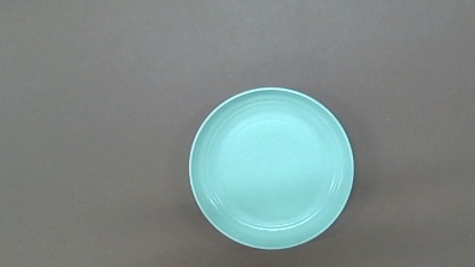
<question>is the green plate at pixel x=271, y=156 over 0.08 metres wide
Reply YES or NO.</question>
<answer>YES.</answer>
